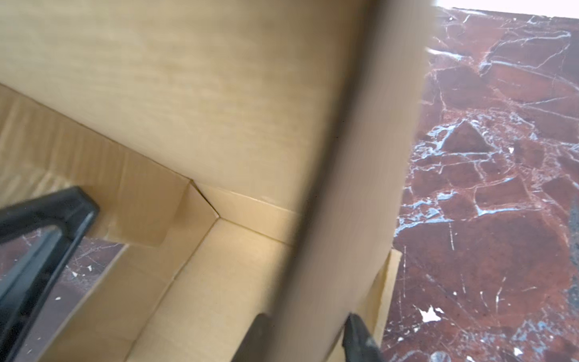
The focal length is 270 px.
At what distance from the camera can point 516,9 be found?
14.05 inches

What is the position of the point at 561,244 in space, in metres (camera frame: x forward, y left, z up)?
(0.192, -0.204, -0.044)

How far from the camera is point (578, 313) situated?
170mm

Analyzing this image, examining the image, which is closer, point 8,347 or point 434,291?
point 8,347

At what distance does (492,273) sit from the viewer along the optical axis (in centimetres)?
18.8

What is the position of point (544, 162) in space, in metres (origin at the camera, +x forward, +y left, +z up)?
(0.228, -0.228, 0.015)

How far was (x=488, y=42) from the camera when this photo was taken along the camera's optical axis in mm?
322

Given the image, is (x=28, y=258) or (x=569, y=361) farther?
(x=569, y=361)

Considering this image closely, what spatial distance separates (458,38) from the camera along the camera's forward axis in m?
0.332

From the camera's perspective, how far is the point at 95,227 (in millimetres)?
135

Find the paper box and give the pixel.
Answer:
(178, 55)

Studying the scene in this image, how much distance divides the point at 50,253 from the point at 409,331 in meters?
0.198

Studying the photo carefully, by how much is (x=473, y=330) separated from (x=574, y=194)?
0.477 feet

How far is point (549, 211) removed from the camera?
20.5 centimetres

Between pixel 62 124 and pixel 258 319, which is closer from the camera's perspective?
pixel 258 319

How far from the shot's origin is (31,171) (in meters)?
0.110

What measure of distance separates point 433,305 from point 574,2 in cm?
45.3

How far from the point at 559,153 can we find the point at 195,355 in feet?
1.086
